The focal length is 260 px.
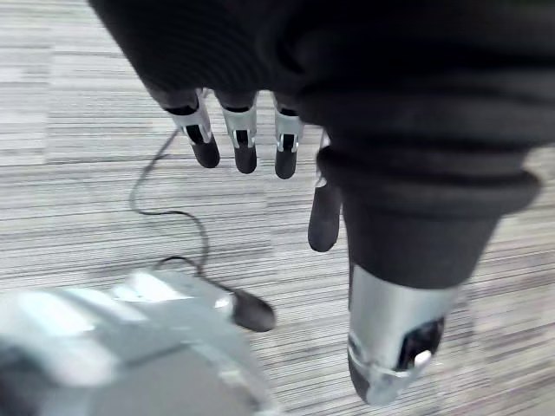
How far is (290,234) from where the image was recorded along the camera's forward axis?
628mm

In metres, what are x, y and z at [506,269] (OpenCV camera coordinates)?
(0.626, 0.147, 0.730)

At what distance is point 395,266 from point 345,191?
0.068 feet

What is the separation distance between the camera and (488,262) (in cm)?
72.5

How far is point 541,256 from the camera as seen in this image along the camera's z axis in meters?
0.769

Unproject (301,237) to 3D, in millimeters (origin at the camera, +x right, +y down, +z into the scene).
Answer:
(44, 48, 631)

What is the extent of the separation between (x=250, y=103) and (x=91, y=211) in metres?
0.522

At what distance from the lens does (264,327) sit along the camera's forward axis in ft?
1.773

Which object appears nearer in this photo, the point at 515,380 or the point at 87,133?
the point at 87,133

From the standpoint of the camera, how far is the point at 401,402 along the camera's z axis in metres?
0.578

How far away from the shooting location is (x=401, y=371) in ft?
0.263

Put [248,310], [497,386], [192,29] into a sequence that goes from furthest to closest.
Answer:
[497,386]
[248,310]
[192,29]

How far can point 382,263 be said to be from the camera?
62mm

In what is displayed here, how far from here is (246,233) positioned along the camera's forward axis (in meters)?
0.606

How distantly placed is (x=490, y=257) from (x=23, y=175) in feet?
3.687

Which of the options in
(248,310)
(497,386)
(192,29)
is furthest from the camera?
(497,386)

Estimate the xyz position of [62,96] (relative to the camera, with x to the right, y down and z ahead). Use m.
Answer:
(-0.472, -0.260, 0.564)

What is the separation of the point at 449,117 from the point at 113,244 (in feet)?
1.972

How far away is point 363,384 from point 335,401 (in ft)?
1.867

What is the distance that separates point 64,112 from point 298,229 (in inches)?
22.24

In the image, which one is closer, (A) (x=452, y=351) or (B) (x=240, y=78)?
(B) (x=240, y=78)

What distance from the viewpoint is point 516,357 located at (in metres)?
0.661

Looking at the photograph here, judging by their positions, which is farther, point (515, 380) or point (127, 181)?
point (515, 380)
